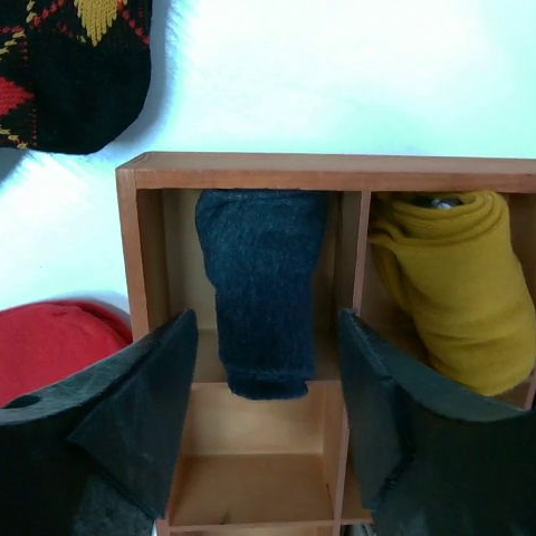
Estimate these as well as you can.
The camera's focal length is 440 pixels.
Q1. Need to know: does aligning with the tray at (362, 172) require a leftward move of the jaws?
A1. No.

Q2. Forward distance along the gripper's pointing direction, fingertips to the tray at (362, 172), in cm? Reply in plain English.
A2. Only counting the approach direction, the tray at (362, 172) is forward of the fingertip plane by 4.1 centimeters.

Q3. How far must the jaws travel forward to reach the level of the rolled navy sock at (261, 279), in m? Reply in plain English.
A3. Only counting the approach direction, the rolled navy sock at (261, 279) is forward of the fingertip plane by 0.018 meters.

